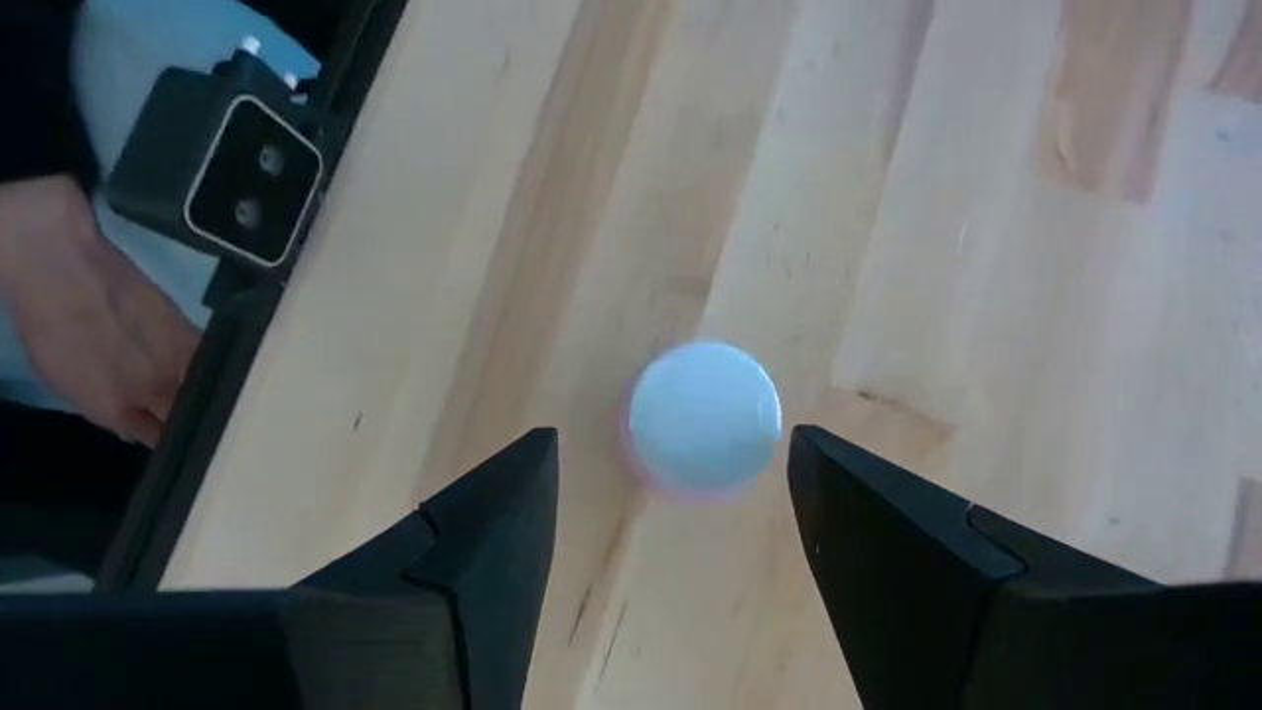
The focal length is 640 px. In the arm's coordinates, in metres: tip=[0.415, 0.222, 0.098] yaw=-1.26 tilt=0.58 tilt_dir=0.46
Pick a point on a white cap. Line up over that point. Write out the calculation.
White cap: at (702, 432)
Spot straight below the gripper: (689, 462)
Gap right in the picture ≈ 0.002 m
Gap up in the picture ≈ 0.004 m
Picture right, in the arm's axes = (cos(yaw), sin(yaw)) = (cos(-1.26), sin(-1.26)) = (0.306, -0.952)
Picture up, in the arm's axes = (-sin(yaw), cos(yaw)) = (0.952, 0.306)
Move = gap right × picture right + gap up × picture up = 0.002 × (0.306, -0.952) + 0.004 × (0.952, 0.306) = (0.004, -0.001) m
Target = tip + move = (0.415, 0.222) + (0.004, -0.001) = (0.419, 0.221) m
Length of the move = √(0.004² + (-0.001)²) = 0.004 m
Lined up already (within 0.02 m)? 0.004 < 0.02, so yes
